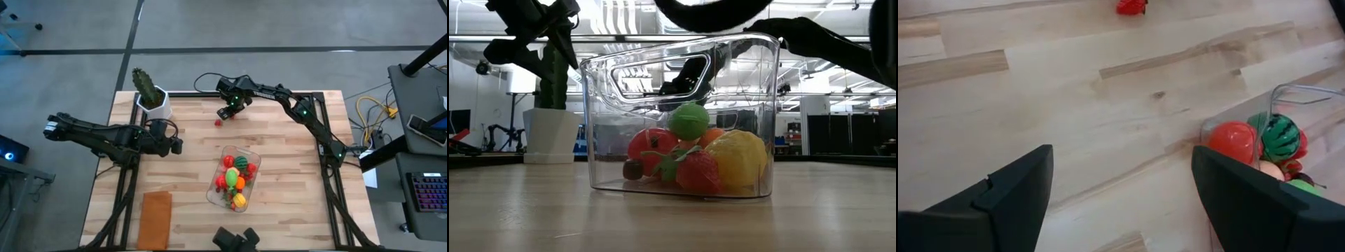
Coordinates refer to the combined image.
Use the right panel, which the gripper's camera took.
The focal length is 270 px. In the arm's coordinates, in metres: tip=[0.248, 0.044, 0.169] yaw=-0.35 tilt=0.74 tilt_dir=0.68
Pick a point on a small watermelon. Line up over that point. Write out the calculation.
Small watermelon: pixel (1281, 137)
Going straight down, the gripper lands at: (1035, 172)
Gap right in the image: about 0.269 m
Gap up in the image: about 0.042 m
Image right, in the arm's axes = (cos(yaw), sin(yaw)) = (cos(-0.35), sin(-0.35)) = (0.939, -0.343)
Image up, in the arm's axes = (-sin(yaw), cos(yaw)) = (0.343, 0.939)
Move = gap right * image right + gap up * image up = 0.269 * (0.939, -0.343) + 0.042 * (0.343, 0.939) = (0.267, -0.053) m
Goal = tip + move = (0.248, 0.044) + (0.267, -0.053) = (0.515, -0.009) m
Distance to move = sqrt(0.267^2 + (-0.053)^2) = 0.272 m
Lined up before moving (within 0.02 m)? 0.272 >= 0.02, so no
